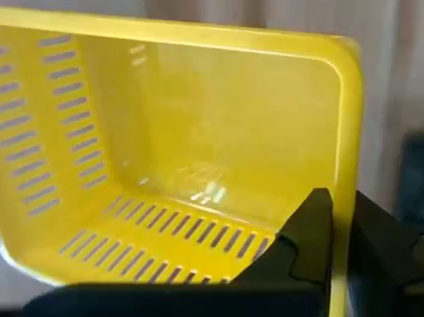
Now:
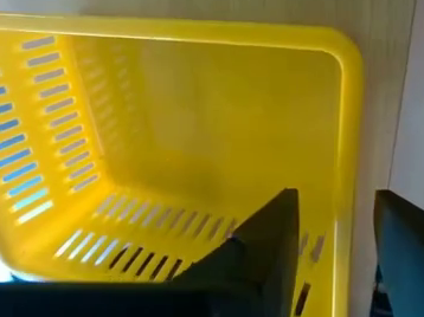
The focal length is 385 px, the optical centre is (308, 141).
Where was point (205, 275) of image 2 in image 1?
on the gripper
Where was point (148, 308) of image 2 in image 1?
on the gripper
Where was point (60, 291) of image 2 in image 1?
on the gripper
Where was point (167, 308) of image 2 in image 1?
on the gripper
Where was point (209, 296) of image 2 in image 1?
on the gripper
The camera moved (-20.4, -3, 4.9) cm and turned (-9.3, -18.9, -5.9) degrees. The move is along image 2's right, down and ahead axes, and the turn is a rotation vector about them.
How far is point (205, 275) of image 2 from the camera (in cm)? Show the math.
Match in image 1: it moves with the camera, so can't triangulate
Estimated depth ~ 6.0 cm
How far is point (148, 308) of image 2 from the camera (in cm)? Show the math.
Match in image 1: it moves with the camera, so can't triangulate
Estimated depth ~ 3.4 cm
